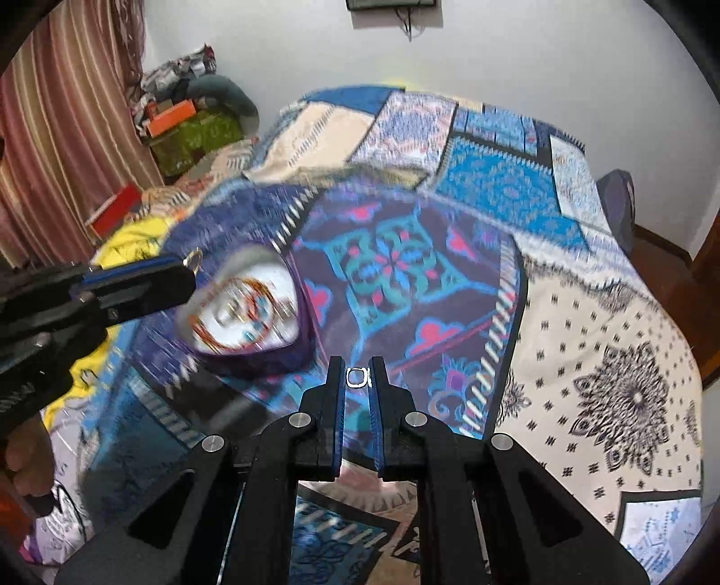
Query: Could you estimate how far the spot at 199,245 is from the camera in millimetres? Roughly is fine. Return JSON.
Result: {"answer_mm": 259}
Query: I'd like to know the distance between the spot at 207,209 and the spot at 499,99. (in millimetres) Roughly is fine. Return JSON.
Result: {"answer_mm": 1329}
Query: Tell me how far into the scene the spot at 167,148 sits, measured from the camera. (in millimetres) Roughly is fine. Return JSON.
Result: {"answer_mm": 1201}
